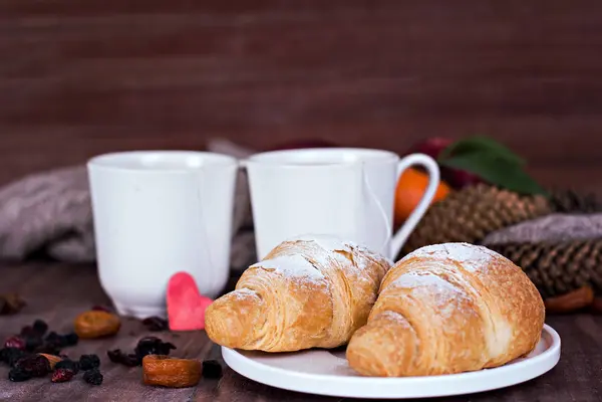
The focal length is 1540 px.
**Question:** Depth of the pine cone at column 474, row 215 from the viewer?
**Answer:** 1126mm.

**Question:** Which is farther out, the white ceramic cup at column 333, row 196 or the scattered dried fruit at column 171, row 371?
**Answer:** The white ceramic cup.

**Question:** distance from camera to the orange fruit at column 414, row 193?
**Answer:** 1143mm.

**Question:** What's the camera's distance to the round white plate at column 357, row 385?
**Answer:** 765mm.

**Question:** Give the 3D distance separating the scattered dried fruit at column 171, row 371 and the croissant at column 448, row 314.
**Answer:** 158mm.

